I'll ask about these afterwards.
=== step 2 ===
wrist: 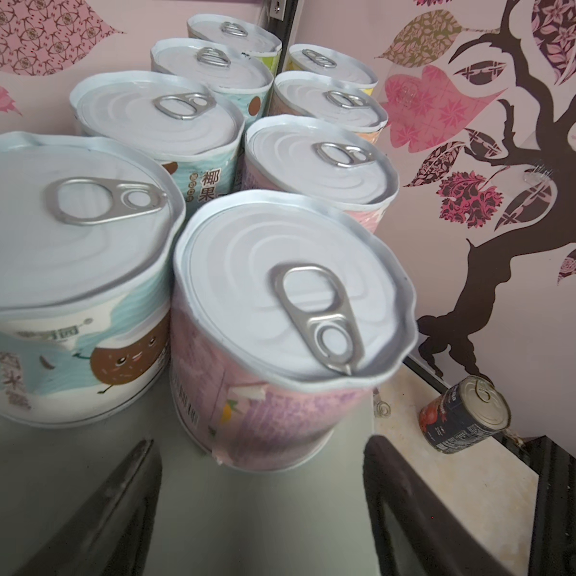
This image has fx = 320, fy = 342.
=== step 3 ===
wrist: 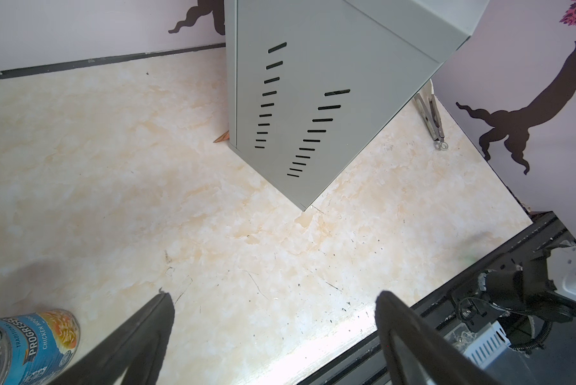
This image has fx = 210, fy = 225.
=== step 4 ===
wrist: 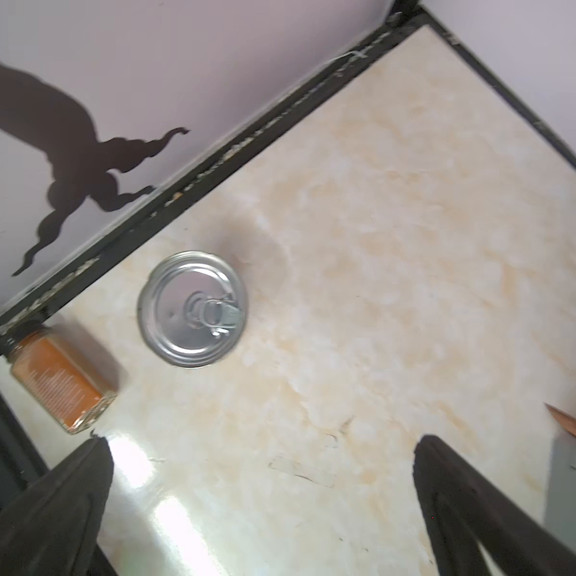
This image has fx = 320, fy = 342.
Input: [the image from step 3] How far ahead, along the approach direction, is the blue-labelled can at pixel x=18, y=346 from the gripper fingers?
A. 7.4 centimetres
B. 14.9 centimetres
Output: A.
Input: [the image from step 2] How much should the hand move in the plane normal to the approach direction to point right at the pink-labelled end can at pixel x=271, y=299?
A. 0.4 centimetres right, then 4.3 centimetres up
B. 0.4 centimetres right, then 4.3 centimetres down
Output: A.
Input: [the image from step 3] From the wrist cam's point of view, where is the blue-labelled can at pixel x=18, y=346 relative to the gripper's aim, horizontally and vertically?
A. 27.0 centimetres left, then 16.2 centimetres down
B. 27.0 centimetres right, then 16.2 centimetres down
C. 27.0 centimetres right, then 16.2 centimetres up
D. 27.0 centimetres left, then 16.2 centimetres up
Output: A.
